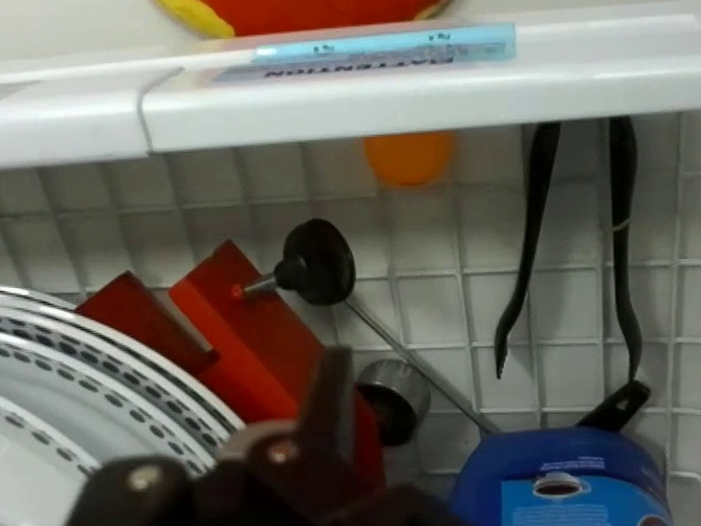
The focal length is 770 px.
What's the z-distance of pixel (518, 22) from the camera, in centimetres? 28.3 centimetres
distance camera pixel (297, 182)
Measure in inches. 15.3 inches
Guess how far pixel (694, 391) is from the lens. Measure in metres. 0.399 metres
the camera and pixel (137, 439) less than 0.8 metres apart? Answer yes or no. yes
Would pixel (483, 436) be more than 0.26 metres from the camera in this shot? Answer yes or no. yes
